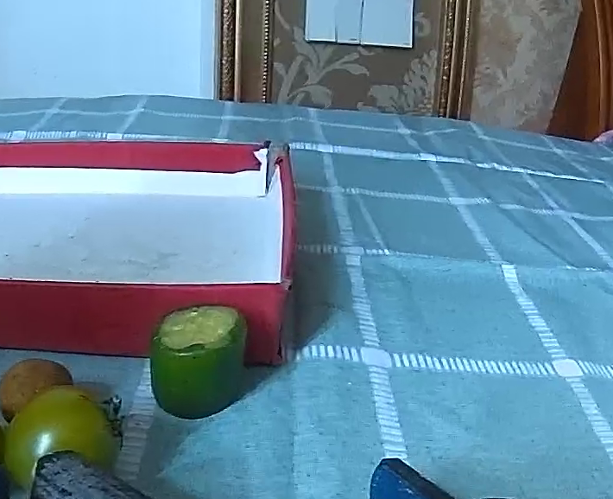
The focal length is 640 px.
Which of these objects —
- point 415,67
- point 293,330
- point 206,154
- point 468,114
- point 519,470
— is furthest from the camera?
point 468,114

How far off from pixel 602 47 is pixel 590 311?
863mm

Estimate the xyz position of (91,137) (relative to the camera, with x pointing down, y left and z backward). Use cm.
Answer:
(-9.8, 18.2, -52.8)

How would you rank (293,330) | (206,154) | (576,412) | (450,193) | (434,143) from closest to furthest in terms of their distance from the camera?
(576,412), (293,330), (206,154), (450,193), (434,143)

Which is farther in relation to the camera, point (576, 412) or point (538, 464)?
point (576, 412)

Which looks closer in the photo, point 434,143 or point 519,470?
point 519,470

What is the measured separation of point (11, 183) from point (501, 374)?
0.319 metres

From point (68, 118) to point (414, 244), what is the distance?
1.260ft

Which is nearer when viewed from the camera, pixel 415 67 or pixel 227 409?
pixel 227 409

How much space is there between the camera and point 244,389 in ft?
0.777

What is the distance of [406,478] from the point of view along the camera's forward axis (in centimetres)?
11.8

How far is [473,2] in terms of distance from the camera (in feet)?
3.252

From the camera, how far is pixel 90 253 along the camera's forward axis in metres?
0.323

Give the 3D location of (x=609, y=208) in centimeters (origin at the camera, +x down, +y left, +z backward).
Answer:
(-3.8, -25.6, -50.0)

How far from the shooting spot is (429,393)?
24.6 centimetres

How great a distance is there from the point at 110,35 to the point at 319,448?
2.790ft

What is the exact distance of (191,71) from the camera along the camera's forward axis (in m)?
0.966

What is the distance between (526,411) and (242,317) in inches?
4.68

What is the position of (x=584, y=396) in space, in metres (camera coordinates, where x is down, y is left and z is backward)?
(0.059, -0.122, -0.254)

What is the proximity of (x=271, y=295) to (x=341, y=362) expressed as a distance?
1.75 inches

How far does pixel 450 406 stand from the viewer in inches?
9.41

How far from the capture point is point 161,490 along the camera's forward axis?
0.604ft

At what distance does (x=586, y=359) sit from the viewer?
0.921ft
